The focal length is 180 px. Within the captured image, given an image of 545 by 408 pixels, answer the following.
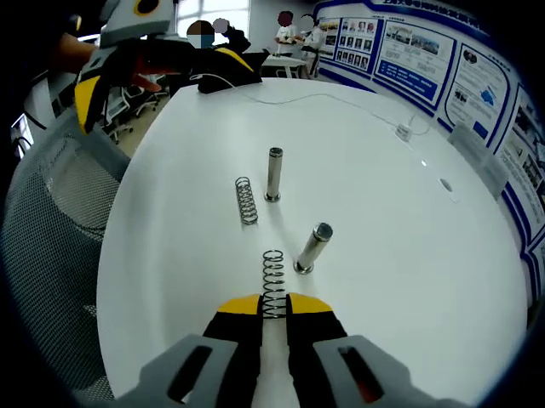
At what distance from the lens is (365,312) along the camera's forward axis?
0.12m

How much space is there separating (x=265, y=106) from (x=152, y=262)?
372mm

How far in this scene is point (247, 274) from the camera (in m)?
0.14

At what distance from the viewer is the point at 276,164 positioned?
150mm

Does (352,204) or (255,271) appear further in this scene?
(352,204)

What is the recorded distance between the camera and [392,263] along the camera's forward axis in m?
0.15

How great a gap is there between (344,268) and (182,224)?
0.520 feet

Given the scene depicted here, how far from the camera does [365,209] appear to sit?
0.627 ft

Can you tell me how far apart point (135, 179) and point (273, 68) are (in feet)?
7.54

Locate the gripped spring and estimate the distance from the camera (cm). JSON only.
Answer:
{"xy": [272, 274], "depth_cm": 13.8}

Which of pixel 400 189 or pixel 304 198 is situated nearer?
pixel 304 198

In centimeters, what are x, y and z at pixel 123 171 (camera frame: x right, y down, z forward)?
(-25.2, -6.5, 21.1)

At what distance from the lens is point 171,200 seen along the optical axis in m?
0.18

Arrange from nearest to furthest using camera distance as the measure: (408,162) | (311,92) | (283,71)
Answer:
(408,162) < (311,92) < (283,71)

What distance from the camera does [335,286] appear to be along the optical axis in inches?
5.36

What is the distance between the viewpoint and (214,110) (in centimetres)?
33.6

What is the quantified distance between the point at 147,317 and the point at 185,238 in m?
0.08

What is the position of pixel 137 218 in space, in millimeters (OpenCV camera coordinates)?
(-155, 9, 158)
